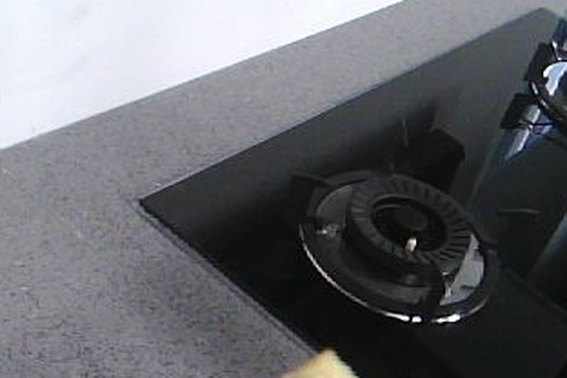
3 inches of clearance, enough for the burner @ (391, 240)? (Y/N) N
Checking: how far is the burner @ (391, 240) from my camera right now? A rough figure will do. 29 inches
